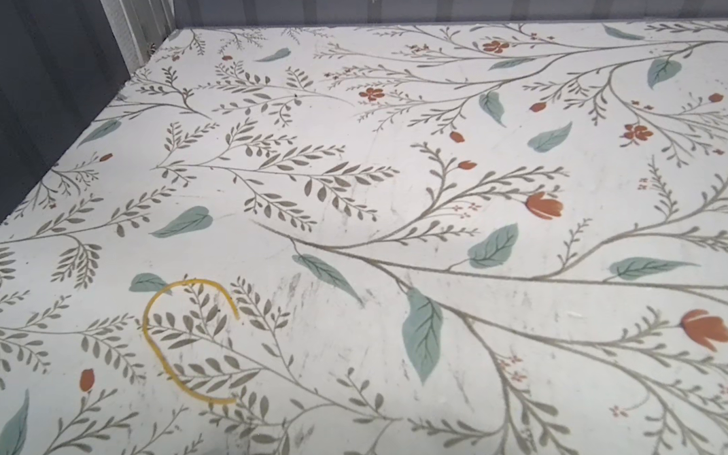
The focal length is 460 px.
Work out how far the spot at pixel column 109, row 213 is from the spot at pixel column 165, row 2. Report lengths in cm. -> 26.8 cm or so.
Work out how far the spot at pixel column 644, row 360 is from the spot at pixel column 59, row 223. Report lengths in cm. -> 27.4 cm or so.
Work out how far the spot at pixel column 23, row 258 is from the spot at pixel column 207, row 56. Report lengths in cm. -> 20.4 cm or so.
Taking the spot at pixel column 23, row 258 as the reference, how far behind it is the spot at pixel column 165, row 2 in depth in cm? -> Something like 20.8 cm.
